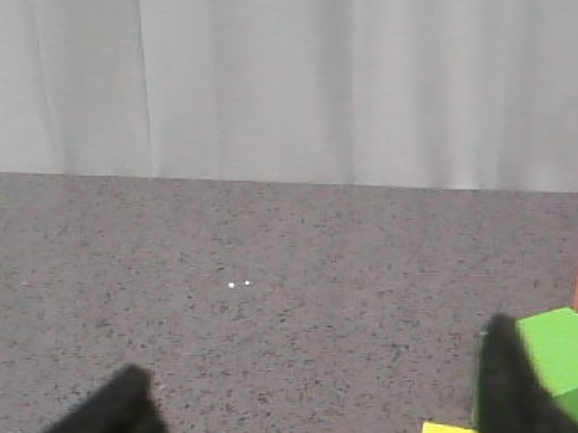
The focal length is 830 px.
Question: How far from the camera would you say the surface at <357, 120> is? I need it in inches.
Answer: 29.3 inches.

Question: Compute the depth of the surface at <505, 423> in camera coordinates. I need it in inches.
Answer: 4.0 inches.

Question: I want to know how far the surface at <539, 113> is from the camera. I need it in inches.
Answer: 28.2 inches.

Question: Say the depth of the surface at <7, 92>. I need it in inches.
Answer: 30.4 inches.

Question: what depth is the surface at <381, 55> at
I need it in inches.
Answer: 28.1 inches.

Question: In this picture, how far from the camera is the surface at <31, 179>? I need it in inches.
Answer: 31.0 inches.

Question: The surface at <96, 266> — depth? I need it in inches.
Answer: 25.2 inches.

